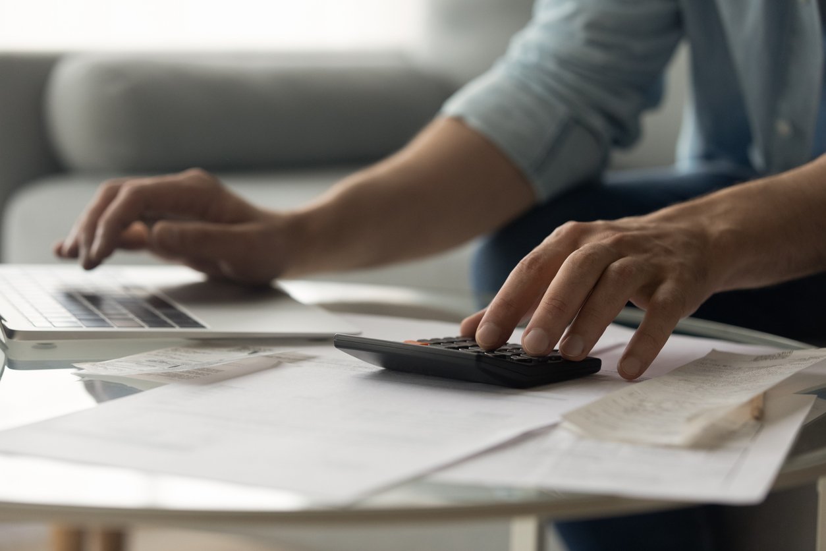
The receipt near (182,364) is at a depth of thirty-eight inches.
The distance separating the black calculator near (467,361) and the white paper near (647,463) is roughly six inches.
